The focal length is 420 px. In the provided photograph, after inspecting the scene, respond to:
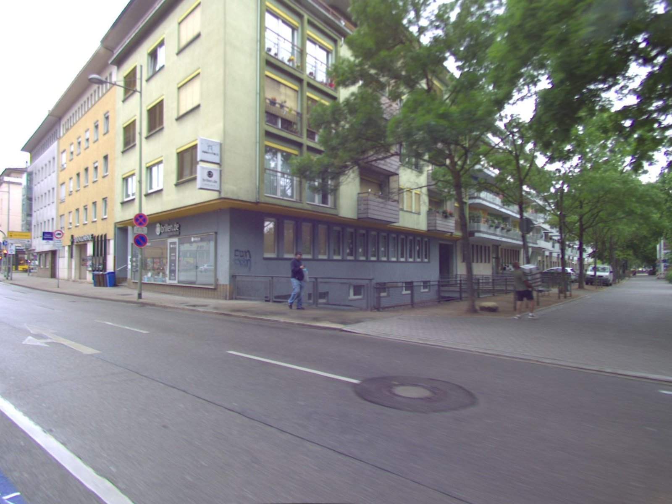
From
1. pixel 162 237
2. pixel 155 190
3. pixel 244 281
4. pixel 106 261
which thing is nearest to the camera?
pixel 244 281

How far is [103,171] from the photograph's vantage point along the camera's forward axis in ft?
94.5

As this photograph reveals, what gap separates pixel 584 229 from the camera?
32.7 meters

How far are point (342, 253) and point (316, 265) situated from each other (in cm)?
251

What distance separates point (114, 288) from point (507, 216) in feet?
128

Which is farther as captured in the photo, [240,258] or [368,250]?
[368,250]

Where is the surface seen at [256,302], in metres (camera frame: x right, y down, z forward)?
(-3.07, 1.91, 16.02)

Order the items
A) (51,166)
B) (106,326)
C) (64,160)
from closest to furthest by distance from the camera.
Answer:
(106,326) < (64,160) < (51,166)

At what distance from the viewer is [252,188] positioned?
16300 mm

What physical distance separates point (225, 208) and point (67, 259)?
2717 centimetres

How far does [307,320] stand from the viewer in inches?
430

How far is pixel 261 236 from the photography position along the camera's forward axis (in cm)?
1805

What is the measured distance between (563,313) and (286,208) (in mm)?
10885

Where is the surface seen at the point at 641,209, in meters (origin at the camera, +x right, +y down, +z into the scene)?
(19.42, -2.65, 28.00)

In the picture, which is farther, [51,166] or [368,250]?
[51,166]

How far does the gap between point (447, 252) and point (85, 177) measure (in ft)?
101

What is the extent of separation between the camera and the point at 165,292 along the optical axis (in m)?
20.7

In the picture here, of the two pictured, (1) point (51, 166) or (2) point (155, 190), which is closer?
(2) point (155, 190)

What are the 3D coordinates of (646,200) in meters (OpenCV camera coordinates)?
(19.76, -3.19, 28.12)

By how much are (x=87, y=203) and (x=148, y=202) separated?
14.7m

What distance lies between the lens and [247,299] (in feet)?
52.7

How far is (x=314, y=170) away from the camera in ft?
41.0

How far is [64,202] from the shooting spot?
36423 millimetres
